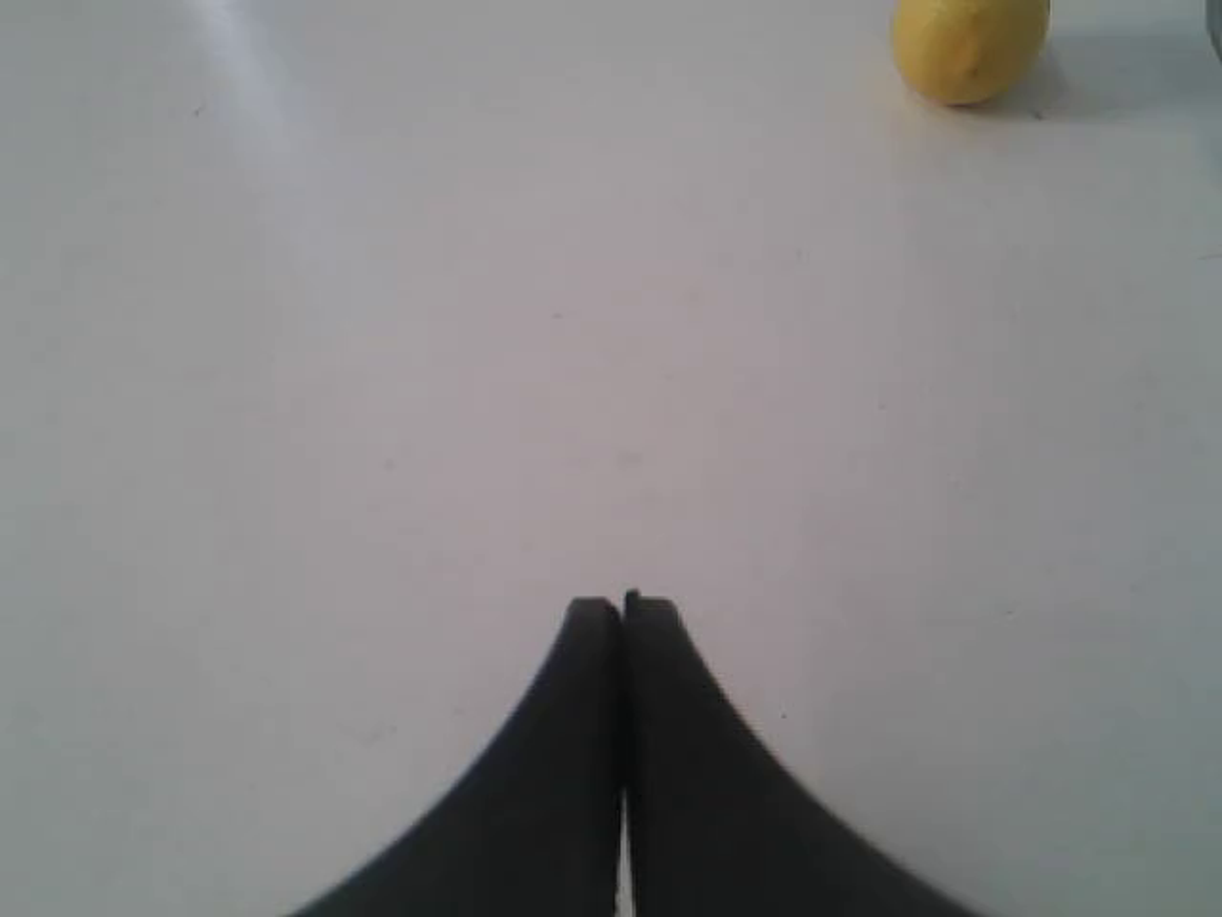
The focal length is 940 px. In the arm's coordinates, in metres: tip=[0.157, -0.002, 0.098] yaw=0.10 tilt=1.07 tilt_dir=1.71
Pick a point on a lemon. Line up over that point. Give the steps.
Lemon: at (961, 48)
Where the gripper would land: (648, 890)
Error right in the picture ≈ 0.120 m
Error up in the picture ≈ 0.269 m
Picture right, in the arm's axes = (cos(yaw), sin(yaw)) = (cos(0.10), sin(0.10)) = (0.995, 0.100)
Picture up, in the arm's axes = (-sin(yaw), cos(yaw)) = (-0.100, 0.995)
Move = error right × picture right + error up × picture up = 0.120 × (0.995, 0.100) + 0.269 × (-0.100, 0.995) = (0.092, 0.280) m
Goal = tip + move = (0.157, -0.002) + (0.092, 0.280) = (0.249, 0.278) m
Length of the move = √(0.092² + 0.280²) = 0.295 m
Lined up before the move (within 0.02 m)? 0.295 ≥ 0.02, so no
